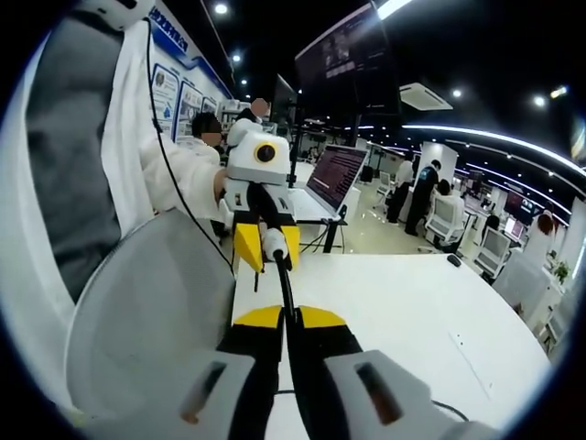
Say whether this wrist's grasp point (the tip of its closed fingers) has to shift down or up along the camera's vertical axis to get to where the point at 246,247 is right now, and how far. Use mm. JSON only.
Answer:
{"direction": "up", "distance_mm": 38}

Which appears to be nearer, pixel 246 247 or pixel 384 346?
pixel 246 247

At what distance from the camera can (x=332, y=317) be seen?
9.2 centimetres

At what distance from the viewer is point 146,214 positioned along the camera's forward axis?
0.835 feet

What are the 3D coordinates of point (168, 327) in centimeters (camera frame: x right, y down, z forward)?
(-18.5, 15.9, 21.2)

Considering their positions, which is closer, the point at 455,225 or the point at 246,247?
the point at 246,247

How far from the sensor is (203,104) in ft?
9.806

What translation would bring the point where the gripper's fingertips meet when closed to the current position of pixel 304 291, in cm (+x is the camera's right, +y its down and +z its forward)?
(2.9, 12.7, 37.2)

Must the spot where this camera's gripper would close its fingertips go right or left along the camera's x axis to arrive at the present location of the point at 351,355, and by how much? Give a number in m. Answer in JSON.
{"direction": "right", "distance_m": 0.018}

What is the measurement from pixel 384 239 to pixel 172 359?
124.92 inches

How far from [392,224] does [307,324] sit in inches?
165.01

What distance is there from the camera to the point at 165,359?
17.4 cm

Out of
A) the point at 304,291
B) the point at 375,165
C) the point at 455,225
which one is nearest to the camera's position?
the point at 304,291

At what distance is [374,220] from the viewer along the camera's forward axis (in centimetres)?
369.3

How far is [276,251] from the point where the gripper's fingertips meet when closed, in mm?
53

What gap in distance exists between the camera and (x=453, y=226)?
75.52 inches

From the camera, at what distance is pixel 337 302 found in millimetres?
474

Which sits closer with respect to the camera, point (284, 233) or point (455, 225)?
point (284, 233)

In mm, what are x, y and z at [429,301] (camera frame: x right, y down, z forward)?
(466, 270, 489)

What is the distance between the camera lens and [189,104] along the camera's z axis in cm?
244.5

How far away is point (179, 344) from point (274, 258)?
0.235 metres

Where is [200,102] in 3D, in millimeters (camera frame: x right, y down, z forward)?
(-1717, -2242, 2842)

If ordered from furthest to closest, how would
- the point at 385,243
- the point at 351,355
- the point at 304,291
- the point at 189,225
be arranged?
the point at 385,243
the point at 304,291
the point at 189,225
the point at 351,355

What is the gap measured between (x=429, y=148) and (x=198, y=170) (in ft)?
21.536

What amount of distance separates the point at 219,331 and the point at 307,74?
38.63 inches

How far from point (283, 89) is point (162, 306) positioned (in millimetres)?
1534

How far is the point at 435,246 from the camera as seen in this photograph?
2.541 m
